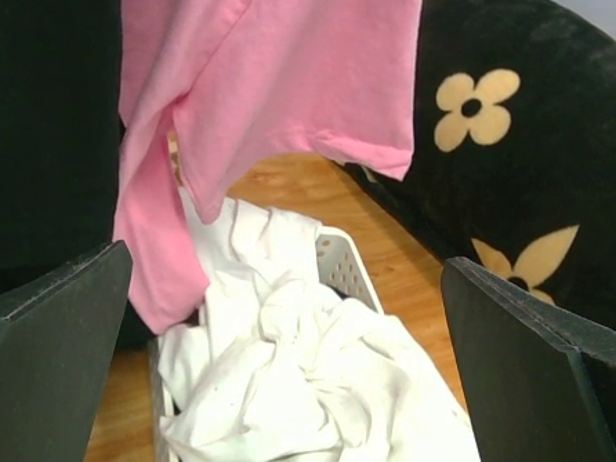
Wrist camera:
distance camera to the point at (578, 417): 0.08 m.
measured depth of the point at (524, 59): 0.63 m.
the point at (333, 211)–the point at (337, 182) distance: 0.07 m.
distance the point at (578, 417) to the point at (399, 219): 0.70 m.
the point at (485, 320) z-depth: 0.12 m.
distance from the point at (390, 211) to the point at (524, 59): 0.27 m.
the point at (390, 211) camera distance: 0.78 m.
